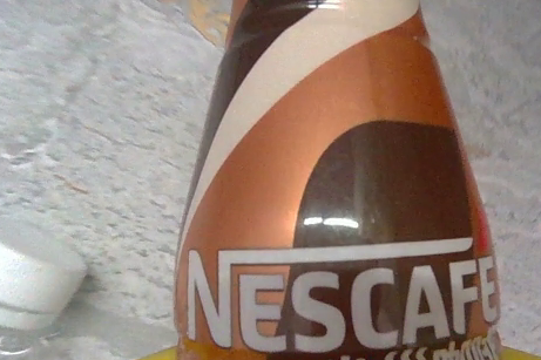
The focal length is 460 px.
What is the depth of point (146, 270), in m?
0.142
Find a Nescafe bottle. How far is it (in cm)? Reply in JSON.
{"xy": [339, 211], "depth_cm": 6.4}
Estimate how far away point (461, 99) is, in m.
0.145
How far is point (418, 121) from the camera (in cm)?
7.0
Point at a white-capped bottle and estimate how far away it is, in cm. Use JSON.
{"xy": [5, 282], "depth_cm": 11.1}
